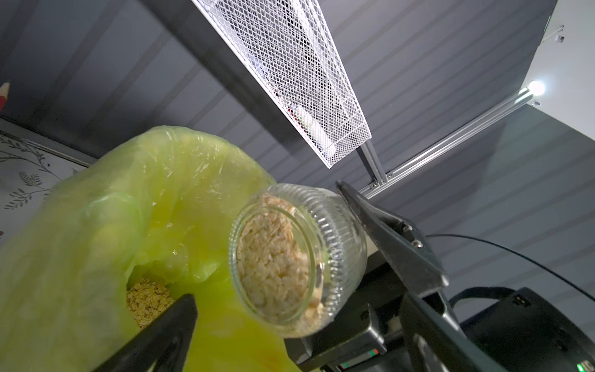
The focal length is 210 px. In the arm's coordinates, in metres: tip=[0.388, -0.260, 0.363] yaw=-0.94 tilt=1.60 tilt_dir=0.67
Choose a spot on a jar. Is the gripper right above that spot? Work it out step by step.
Jar: at (298, 256)
Where the gripper would land: (297, 303)
Offset right in the picture ≈ -0.012 m
Offset up in the picture ≈ 0.012 m
Picture right, in the arm's axes = (cos(yaw), sin(yaw)) = (cos(-0.94), sin(-0.94)) = (0.590, -0.808)
Picture up, in the arm's axes = (-sin(yaw), cos(yaw)) = (0.808, 0.590)
Move = offset right × picture right + offset up × picture up = -0.012 × (0.590, -0.808) + 0.012 × (0.808, 0.590) = (0.003, 0.017) m
Target = tip + move = (0.388, -0.260) + (0.003, 0.017) = (0.391, -0.243) m
Length of the move = √(0.003² + 0.017²) = 0.017 m
Lined up (within 0.02 m)? 0.017 < 0.02, so yes
